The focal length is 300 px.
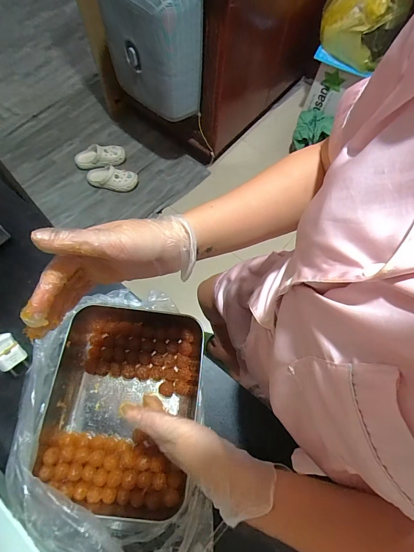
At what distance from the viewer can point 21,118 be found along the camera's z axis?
1797 mm

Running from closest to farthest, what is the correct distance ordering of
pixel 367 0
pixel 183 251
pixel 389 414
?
pixel 389 414, pixel 183 251, pixel 367 0

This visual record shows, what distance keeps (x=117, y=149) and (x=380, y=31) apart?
1.278 metres

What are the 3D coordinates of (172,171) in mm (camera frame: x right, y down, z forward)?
(-183, -561, 1617)

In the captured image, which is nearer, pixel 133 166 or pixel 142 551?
pixel 142 551

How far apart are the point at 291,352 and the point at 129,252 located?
0.160 metres

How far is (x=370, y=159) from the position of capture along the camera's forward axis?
0.622 feet

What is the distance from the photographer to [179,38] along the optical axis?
1.057 meters

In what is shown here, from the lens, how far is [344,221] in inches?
7.65

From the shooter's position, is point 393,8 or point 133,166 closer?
point 393,8

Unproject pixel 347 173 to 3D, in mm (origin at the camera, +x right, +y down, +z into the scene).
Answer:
(93, -68, 199)

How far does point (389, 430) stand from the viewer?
0.160m

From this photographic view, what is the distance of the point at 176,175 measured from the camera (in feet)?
5.298

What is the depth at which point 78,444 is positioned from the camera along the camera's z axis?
0.402 metres

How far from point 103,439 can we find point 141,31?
1274 mm

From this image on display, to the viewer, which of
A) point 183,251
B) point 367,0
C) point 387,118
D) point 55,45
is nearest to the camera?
point 387,118

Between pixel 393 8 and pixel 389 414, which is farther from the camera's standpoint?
pixel 393 8

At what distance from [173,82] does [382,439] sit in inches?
55.17

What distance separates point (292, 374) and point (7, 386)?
0.421m

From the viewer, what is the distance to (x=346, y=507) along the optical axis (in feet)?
0.864

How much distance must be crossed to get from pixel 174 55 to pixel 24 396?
1231 mm

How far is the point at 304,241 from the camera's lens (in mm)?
220

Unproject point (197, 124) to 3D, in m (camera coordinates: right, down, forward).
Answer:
(-0.044, -0.724, 1.438)
